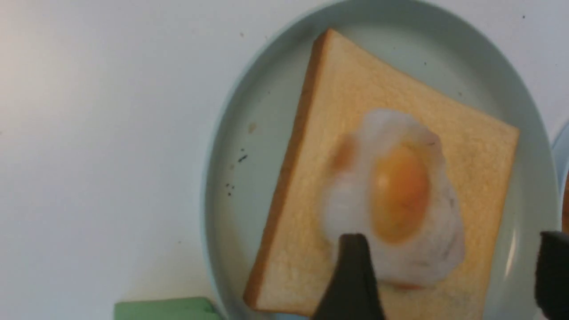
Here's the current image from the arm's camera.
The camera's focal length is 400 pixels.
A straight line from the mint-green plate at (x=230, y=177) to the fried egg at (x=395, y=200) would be 70 mm long.
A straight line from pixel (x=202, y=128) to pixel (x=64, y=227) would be 67 mm long.
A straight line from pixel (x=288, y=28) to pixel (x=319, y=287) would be 108 mm long.
